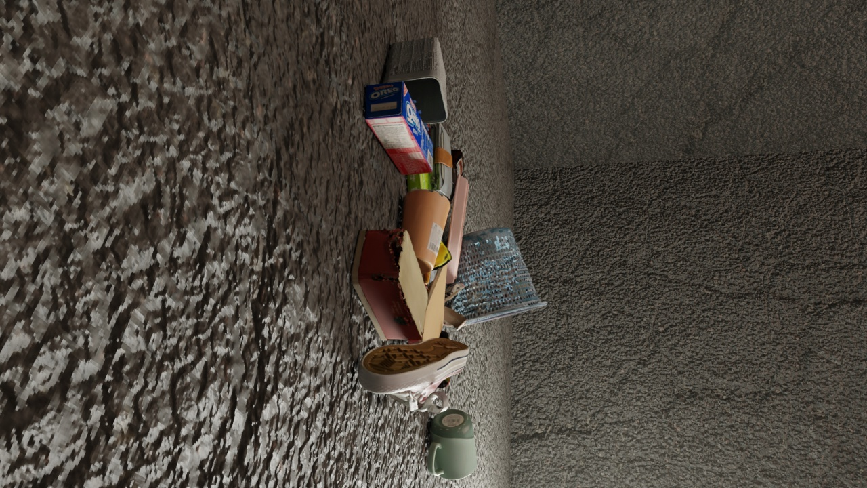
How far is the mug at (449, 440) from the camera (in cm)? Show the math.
Opposite edges: (451, 409), (451, 480)
Actual span ≈ 13.2 cm
Span in pixels = 480 - 409 = 71 px
Focal length ≈ 620 px
Distance = focal length × actual span / span in pixels = 620 × 13.2 / 71 = 115.3 cm
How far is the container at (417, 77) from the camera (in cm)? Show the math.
Opposite edges: (427, 37), (427, 123)
Actual span ≈ 13.6 cm
Span in pixels = 123 - 37 = 86 px
Distance = focal length × actual span / span in pixels = 620 × 13.6 / 86 = 98.0 cm
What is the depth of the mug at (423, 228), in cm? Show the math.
Opposite edges: (443, 195), (421, 273)
Actual span ≈ 13.1 cm
Span in pixels = √((443 - 421)² + (273 - 195)²) = 81 px
Distance = focal length × actual span / span in pixels = 620 × 13.1 / 81 = 100.3 cm
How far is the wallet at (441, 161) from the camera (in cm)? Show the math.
Opposite edges: (441, 123), (443, 195)
Actual span ≈ 13.5 cm
Span in pixels = √((443 - 441)² + (195 - 123)²) = 72 px
Distance = focal length × actual span / span in pixels = 620 × 13.5 / 72 = 116.2 cm
